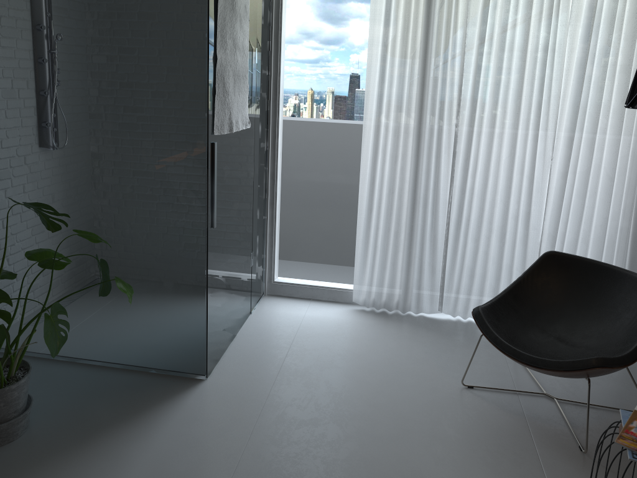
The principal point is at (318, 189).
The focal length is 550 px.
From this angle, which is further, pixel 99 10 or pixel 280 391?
pixel 280 391

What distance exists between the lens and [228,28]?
9.29 feet

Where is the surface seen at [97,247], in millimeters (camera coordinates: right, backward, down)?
(-1165, -2903, 303)

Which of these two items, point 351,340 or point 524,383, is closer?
point 524,383

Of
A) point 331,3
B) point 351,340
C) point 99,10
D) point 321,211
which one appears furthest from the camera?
point 321,211

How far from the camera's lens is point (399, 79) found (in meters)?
3.57

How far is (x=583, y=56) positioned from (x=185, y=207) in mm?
2512

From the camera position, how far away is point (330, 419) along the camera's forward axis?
2654 mm

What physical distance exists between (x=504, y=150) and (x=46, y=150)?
273 cm

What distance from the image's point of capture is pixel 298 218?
13.2ft

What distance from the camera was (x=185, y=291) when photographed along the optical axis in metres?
2.87

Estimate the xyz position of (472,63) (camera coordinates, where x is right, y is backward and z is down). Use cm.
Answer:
(99, -353, -81)

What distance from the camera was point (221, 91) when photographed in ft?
9.19

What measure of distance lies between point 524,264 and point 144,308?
242 centimetres

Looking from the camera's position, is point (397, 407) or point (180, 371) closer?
point (397, 407)

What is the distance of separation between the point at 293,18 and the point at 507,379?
263 cm

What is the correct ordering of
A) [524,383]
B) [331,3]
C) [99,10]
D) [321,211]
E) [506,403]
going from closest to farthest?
[99,10] → [506,403] → [524,383] → [331,3] → [321,211]

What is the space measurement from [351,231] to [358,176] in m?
0.40

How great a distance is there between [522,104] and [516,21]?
0.51 m

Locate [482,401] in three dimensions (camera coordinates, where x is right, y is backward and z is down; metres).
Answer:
(0.85, -2.87, 1.10)

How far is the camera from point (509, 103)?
3533mm

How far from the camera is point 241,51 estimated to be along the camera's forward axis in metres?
3.09

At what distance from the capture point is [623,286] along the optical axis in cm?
290
